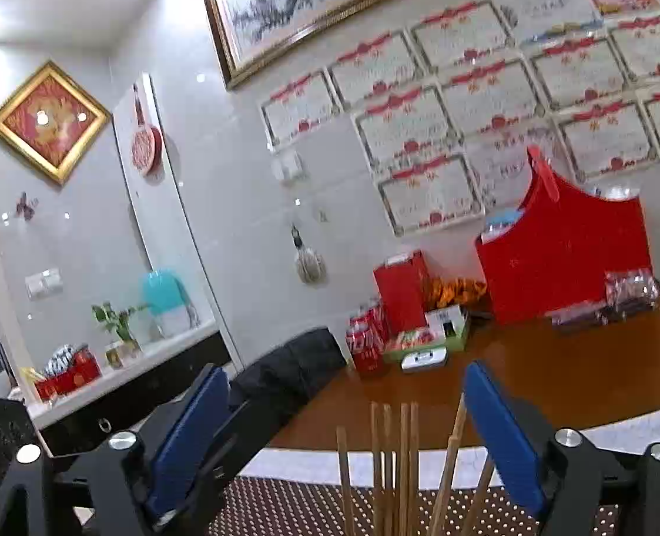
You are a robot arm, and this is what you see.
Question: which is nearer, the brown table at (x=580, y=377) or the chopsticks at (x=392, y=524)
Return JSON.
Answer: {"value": "chopsticks"}

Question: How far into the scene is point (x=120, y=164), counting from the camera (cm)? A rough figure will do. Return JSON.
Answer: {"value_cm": 157}

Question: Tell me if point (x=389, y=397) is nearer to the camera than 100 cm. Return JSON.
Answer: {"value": true}

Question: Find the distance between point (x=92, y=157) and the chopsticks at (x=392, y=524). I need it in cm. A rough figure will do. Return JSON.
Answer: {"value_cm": 188}

